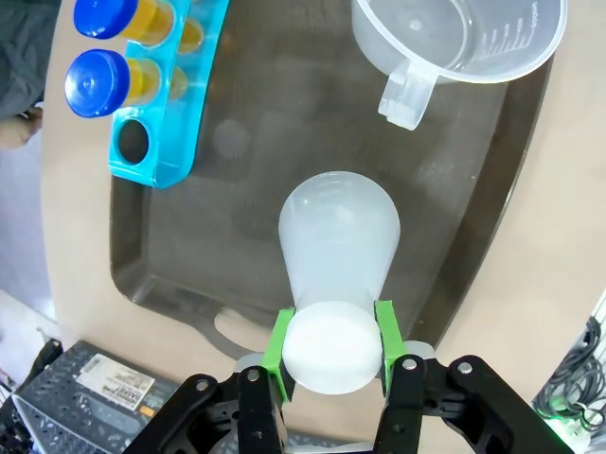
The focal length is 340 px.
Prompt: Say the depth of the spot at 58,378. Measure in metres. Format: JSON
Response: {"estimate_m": 0.288}

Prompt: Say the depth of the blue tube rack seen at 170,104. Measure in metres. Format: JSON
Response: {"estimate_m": 0.192}

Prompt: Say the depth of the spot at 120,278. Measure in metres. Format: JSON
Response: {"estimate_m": 0.278}

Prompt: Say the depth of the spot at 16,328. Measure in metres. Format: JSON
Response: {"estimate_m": 1.778}

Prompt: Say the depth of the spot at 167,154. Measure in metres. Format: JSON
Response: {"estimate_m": 0.210}

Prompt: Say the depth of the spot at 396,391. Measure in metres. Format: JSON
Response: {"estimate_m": 0.091}

